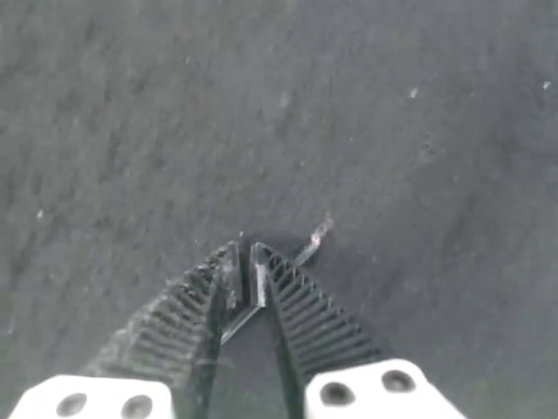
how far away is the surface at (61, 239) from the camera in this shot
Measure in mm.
Roughly 117 mm
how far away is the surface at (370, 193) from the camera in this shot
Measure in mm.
Roughly 126 mm
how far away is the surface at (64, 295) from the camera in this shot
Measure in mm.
Roughly 119 mm
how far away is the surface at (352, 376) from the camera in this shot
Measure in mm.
Roughly 75 mm
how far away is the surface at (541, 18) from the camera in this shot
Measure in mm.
Roughly 126 mm
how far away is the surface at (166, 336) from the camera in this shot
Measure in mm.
Roughly 87 mm
